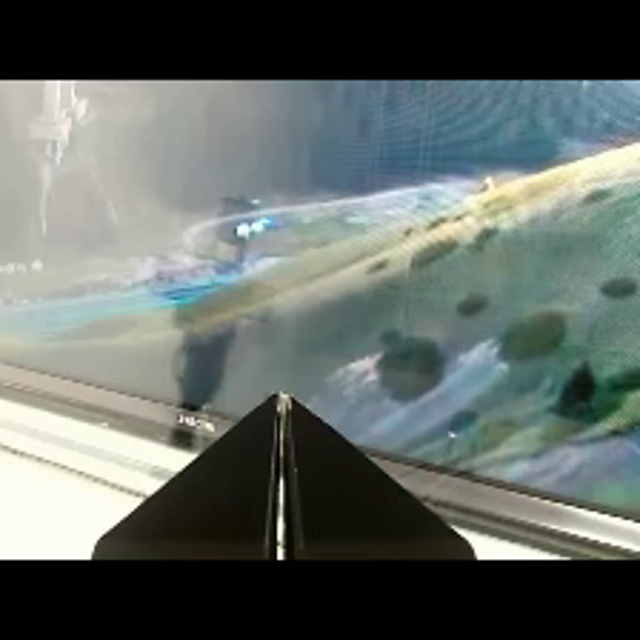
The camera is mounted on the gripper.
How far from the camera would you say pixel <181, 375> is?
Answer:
In camera coordinates, pixel <181, 375> has a depth of 41cm.
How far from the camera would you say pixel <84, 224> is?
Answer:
In camera coordinates, pixel <84, 224> has a depth of 44cm.
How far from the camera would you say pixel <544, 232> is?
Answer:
In camera coordinates, pixel <544, 232> has a depth of 29cm.
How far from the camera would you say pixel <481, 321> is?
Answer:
In camera coordinates, pixel <481, 321> has a depth of 31cm.
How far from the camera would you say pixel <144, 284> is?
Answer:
In camera coordinates, pixel <144, 284> has a depth of 42cm.
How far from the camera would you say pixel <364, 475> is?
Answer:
In camera coordinates, pixel <364, 475> has a depth of 14cm.
